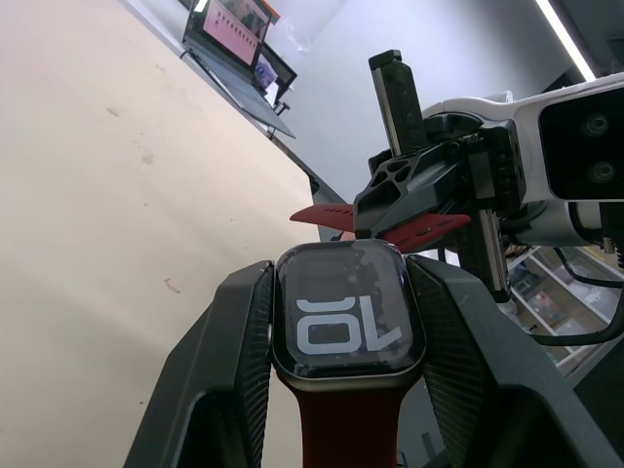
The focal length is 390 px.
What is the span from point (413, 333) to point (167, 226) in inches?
8.39

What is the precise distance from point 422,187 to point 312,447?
0.265 feet

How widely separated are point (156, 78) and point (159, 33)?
0.470m

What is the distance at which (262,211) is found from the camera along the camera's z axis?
1.366ft

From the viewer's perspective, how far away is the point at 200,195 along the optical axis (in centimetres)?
32.7

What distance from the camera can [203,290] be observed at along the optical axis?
23.6 cm

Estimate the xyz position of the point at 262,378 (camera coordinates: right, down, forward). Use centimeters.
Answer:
(-1.0, 2.8, 7.5)

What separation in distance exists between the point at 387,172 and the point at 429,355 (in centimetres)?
7.1

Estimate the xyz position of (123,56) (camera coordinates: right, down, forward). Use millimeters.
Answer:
(-213, -204, 431)

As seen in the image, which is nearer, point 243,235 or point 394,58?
point 394,58

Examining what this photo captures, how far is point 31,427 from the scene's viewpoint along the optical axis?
0.384ft

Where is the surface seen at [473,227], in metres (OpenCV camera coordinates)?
(0.072, -0.004, 0.172)

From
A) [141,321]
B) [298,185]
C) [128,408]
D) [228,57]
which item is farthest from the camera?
[228,57]

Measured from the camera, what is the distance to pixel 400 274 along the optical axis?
9.3 centimetres

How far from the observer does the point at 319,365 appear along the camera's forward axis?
7.7cm

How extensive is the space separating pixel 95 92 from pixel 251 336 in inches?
12.86

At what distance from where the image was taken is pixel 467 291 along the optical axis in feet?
0.242

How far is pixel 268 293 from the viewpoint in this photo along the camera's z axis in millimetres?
92

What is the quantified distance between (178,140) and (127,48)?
0.601 ft

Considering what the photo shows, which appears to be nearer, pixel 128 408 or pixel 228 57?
pixel 128 408

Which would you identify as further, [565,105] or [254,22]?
[254,22]

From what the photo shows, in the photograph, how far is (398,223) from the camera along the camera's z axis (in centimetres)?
12.0

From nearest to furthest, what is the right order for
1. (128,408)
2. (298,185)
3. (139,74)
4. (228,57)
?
(128,408) < (139,74) < (298,185) < (228,57)
